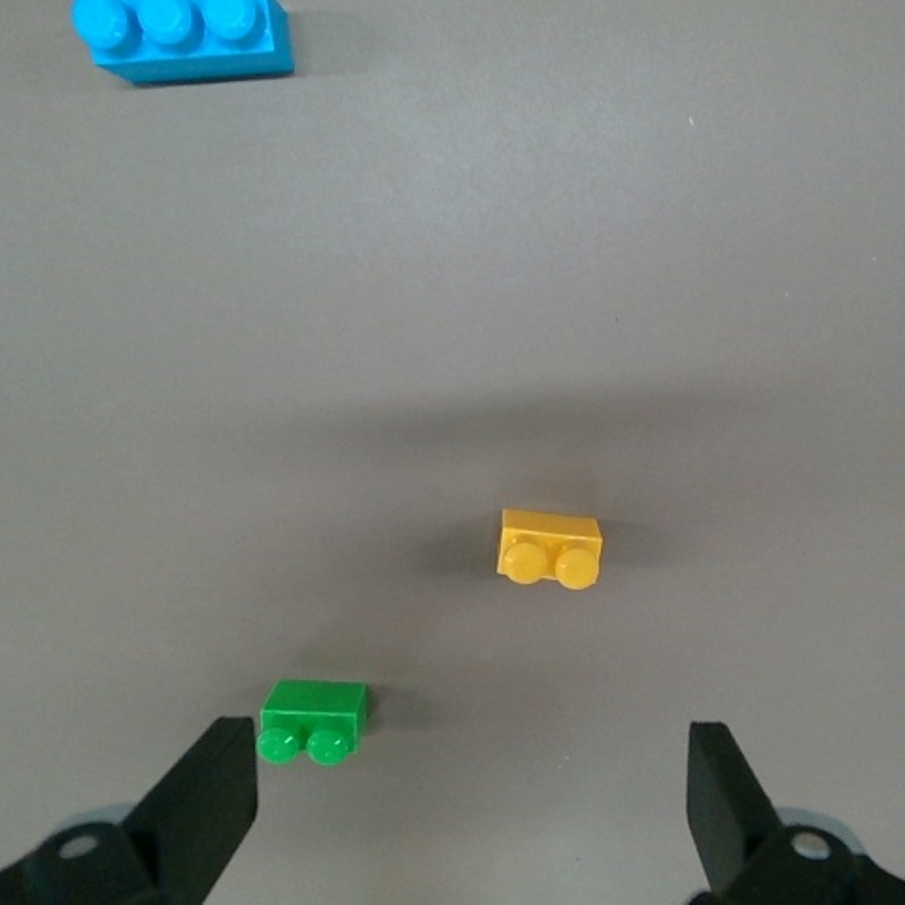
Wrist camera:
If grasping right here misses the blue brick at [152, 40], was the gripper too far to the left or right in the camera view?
right
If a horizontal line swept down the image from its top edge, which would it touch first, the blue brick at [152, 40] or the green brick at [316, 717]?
the blue brick
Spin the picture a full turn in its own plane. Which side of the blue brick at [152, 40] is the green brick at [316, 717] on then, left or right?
right
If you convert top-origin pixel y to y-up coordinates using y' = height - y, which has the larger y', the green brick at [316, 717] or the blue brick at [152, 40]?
the blue brick
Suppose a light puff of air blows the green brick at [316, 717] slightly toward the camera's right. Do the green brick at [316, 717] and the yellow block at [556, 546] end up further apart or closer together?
closer together
